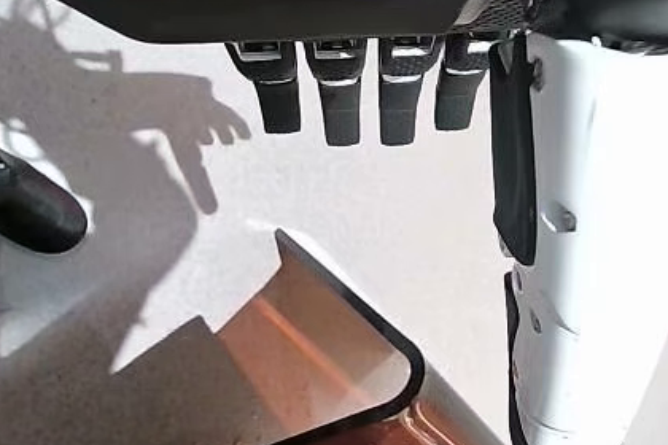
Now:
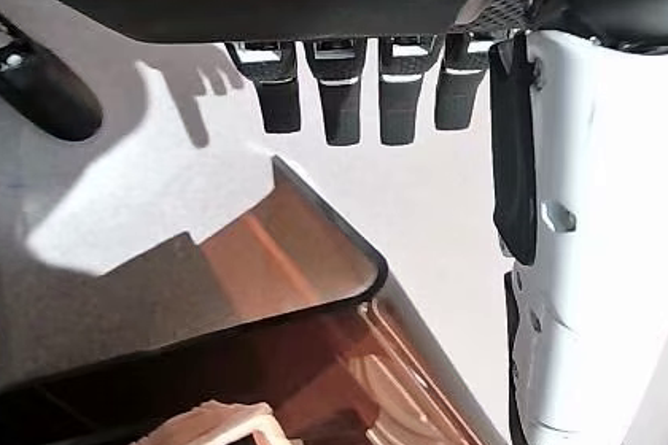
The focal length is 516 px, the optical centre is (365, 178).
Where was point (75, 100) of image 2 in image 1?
[55, 210]
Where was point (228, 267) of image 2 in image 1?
[242, 360]
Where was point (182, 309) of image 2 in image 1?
[198, 415]
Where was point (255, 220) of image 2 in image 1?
[265, 302]
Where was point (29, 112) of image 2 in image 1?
[6, 229]
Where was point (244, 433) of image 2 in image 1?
out of view
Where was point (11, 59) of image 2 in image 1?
out of view
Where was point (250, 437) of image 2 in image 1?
out of view
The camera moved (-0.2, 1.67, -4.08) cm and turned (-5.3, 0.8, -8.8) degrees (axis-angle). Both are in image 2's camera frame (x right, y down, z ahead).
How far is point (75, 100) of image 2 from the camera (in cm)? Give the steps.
Match in image 1: (55, 210)
Lens distortion: small
Without the rotation = (55, 210) rotated by (5.3, -0.8, 8.8) degrees = (47, 114)
Disparity in x = 47 - 75 = -28 px
Pixels from centre = 47 - 365 = -318 px
Depth = (focal length * move right - pixels from centre * move ahead) / disparity = (516 * (-0.2) - (-318) * (-4.08)) / (-28) = (-103.2 - 1297.44) / (-28) = -1400.64 / (-28) = 50.0 cm
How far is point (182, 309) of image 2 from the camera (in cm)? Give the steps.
Match in image 1: (198, 415)
Lens distortion: small
Without the rotation = (198, 415) rotated by (5.3, -0.8, 8.8) degrees = (166, 333)
Disparity in y = 333 - 309 = 24 px
Pixels from centre = 333 - 178 = 155 px
Depth = (focal length * move down - pixels from centre * move ahead) / disparity = (516 * 1.67 - 155 * (-4.08)) / 24 = (861.72 - (-632.4)) / 24 = 1494.12 / 24 = 62.3 cm
